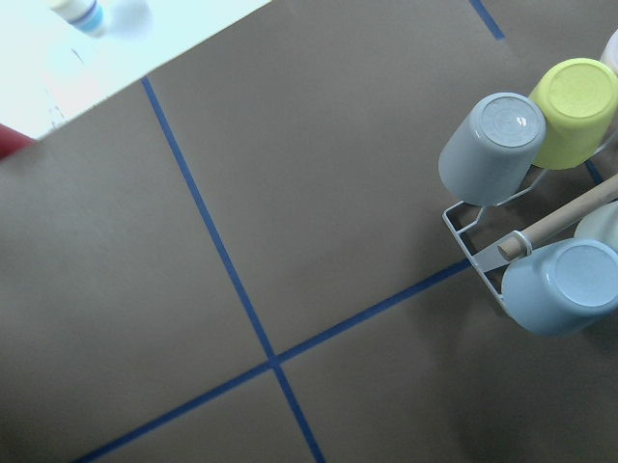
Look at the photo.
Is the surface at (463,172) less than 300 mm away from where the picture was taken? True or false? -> false
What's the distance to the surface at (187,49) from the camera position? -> 582 mm
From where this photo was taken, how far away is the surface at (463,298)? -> 476 mm
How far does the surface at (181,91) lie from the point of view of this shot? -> 576 mm
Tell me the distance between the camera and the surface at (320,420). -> 484 mm
